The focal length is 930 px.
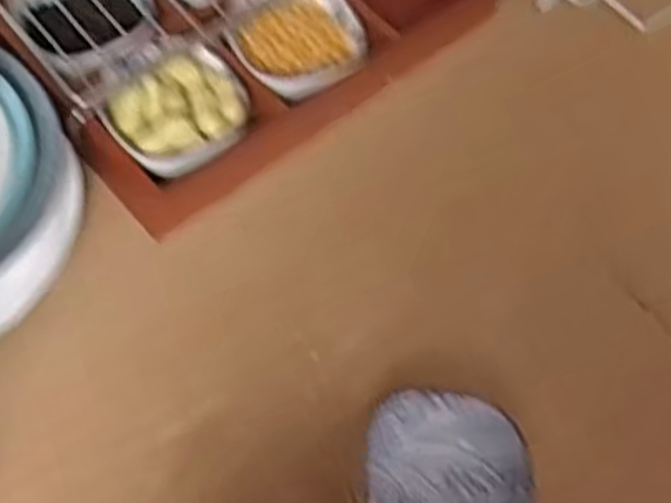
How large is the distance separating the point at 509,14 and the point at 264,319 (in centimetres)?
31.9

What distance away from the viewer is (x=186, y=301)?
1.882ft

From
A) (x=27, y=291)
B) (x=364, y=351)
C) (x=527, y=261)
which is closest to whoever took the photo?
(x=27, y=291)

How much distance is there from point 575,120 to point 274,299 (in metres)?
0.279

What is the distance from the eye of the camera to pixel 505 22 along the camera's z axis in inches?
28.16

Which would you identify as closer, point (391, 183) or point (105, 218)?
point (105, 218)

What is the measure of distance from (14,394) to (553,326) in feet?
1.104

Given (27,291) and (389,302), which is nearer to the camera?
(27,291)

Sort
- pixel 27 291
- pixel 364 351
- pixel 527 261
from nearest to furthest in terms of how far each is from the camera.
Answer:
pixel 27 291 → pixel 364 351 → pixel 527 261

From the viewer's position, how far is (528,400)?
23.00 inches

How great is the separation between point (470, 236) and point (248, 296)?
0.167 m

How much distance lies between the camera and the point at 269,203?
24.45 inches

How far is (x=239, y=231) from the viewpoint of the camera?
60.2 cm

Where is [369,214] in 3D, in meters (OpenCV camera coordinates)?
(0.023, -0.025, 0.639)

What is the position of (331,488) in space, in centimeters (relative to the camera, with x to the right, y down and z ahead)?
(-0.3, 13.2, 52.7)

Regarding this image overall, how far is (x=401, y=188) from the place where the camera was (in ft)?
2.158

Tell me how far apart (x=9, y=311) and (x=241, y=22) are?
25.6cm

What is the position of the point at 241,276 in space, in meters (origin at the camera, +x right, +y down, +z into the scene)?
(-0.060, 0.016, 0.589)

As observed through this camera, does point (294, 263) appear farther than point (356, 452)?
Yes

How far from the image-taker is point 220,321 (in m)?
0.572

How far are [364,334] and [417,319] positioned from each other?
0.038 m

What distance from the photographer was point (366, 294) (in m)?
0.606

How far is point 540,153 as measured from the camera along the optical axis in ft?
2.269
